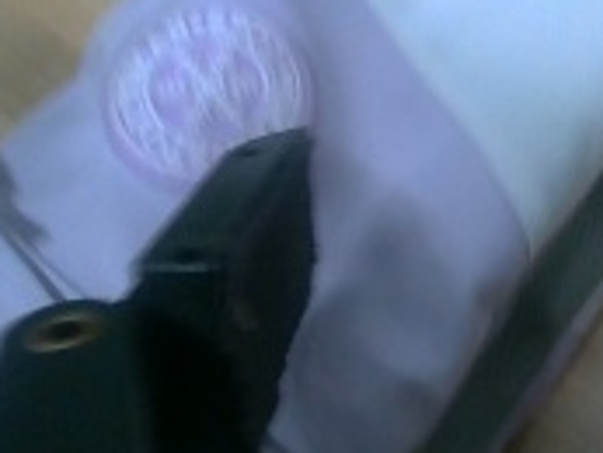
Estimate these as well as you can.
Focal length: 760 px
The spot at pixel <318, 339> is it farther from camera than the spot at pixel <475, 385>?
Nope
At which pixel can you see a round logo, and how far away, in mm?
<203, 95>, 97 millimetres
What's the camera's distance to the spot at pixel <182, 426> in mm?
74 millimetres
